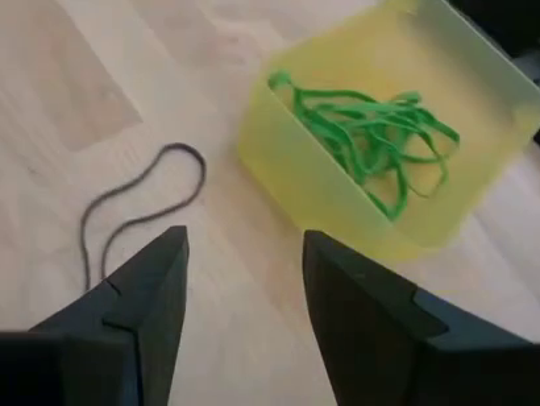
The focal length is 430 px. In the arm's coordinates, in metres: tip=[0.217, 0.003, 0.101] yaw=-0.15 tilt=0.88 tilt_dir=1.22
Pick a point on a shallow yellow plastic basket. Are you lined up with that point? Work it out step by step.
Shallow yellow plastic basket: at (405, 48)
Spot straight below the gripper: (174, 319)
Error right in the image ≈ 0.177 m
Error up in the image ≈ 0.216 m
Image right, in the arm's axes = (cos(yaw), sin(yaw)) = (cos(-0.15), sin(-0.15)) = (0.989, -0.149)
Image up, in the arm's axes = (-sin(yaw), cos(yaw)) = (0.149, 0.989)
Move = error right × image right + error up × image up = 0.177 × (0.989, -0.149) + 0.216 × (0.149, 0.989) = (0.207, 0.187) m
Target = tip + move = (0.217, 0.003) + (0.207, 0.187) = (0.424, 0.190) m
Distance to move = √(0.207² + 0.187²) = 0.279 m
Lined up (within 0.02 m)? 0.279 ≥ 0.02, so no
